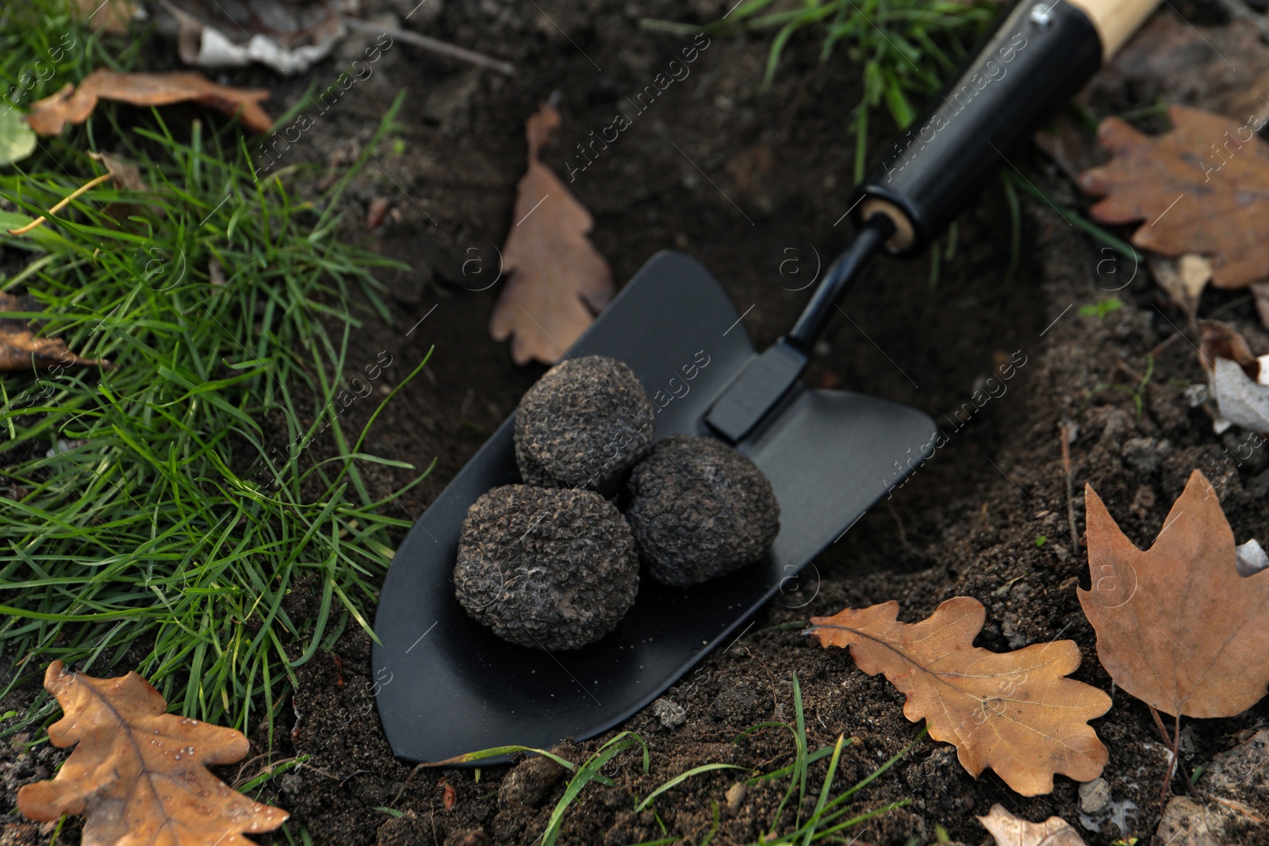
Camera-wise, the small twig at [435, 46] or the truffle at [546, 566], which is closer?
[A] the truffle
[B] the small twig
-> A
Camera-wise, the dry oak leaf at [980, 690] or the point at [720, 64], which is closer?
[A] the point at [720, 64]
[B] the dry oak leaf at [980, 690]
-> B
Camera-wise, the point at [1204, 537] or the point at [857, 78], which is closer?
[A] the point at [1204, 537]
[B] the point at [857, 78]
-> A
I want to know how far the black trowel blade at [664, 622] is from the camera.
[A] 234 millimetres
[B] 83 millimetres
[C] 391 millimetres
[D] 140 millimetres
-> A
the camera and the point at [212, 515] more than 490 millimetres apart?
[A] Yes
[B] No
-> B
